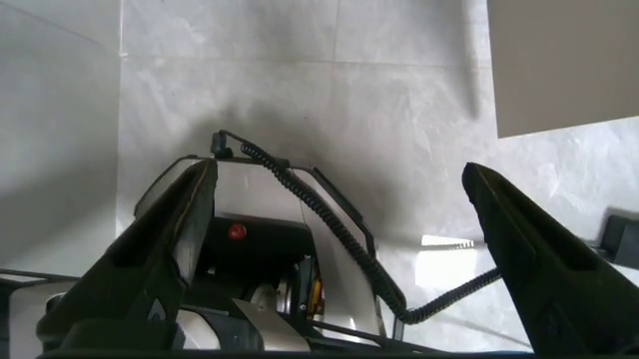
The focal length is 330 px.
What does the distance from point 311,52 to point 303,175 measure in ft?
1.34

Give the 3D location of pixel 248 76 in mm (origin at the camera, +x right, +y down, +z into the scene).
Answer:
(-176, -255, 822)

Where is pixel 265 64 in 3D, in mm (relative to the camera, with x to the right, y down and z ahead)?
(-132, -282, 812)

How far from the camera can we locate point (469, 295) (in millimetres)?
748

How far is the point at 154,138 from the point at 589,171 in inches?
41.21

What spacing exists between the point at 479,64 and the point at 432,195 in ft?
1.03

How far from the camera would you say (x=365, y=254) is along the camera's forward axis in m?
0.49

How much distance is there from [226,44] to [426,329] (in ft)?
2.83

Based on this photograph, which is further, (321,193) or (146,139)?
(146,139)

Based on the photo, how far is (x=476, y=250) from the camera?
0.74 m

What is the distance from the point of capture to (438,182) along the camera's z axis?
756 millimetres

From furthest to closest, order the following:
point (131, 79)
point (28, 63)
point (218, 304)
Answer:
1. point (131, 79)
2. point (28, 63)
3. point (218, 304)

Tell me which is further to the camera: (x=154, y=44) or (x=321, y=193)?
(x=154, y=44)

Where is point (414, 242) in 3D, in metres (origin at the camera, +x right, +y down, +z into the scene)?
(0.232, 0.158, 0.779)

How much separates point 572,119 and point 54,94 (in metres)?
0.95

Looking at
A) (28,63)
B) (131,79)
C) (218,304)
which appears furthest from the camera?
(131,79)

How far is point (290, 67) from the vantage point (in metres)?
0.80

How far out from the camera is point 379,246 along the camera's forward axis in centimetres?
79.7

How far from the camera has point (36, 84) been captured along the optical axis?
68.1 cm

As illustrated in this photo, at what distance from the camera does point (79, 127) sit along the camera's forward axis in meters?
0.79

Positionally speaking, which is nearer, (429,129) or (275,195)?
(275,195)

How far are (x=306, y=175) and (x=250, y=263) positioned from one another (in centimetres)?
19.4

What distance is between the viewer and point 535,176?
712 millimetres
